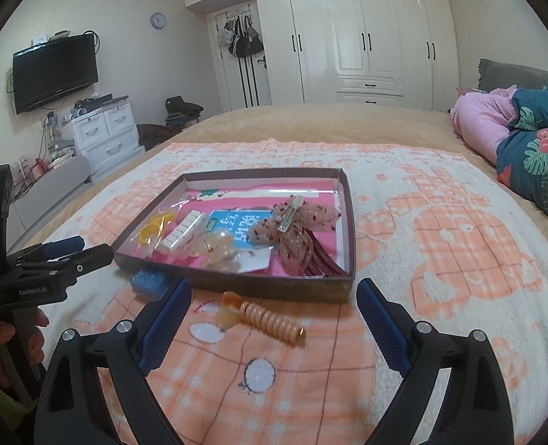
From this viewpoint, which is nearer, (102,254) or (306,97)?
(102,254)

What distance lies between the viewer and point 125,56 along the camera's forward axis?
1.329 metres

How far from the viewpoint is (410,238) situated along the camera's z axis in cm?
24.3

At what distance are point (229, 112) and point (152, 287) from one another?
1.524 metres

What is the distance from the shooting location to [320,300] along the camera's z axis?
0.644 feet

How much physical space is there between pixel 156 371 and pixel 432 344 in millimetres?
202

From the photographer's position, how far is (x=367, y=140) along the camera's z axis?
597mm

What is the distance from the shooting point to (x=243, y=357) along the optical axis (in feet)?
0.525

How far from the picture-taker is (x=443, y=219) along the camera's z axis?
10.25 inches

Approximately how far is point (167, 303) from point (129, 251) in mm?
257

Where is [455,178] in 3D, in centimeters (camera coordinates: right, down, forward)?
(39.4, -9.5, 35.9)

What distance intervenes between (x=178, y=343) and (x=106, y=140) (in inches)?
64.49

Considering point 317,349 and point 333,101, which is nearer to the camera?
point 317,349

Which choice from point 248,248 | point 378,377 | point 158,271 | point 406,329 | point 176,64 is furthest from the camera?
point 176,64

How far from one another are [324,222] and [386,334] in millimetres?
167

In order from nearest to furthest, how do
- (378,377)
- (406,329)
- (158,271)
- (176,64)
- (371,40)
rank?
1. (406,329)
2. (378,377)
3. (158,271)
4. (371,40)
5. (176,64)

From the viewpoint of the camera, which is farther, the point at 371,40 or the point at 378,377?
the point at 371,40

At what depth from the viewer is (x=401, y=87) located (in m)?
1.901

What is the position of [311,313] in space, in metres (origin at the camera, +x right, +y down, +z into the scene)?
(0.034, 0.084, 0.191)

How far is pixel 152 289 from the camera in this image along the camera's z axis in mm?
200

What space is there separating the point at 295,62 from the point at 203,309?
8.960 ft

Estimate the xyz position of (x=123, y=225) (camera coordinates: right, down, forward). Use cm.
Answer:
(-28.6, 0.5, 35.6)

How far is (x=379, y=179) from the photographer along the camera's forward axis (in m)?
0.370
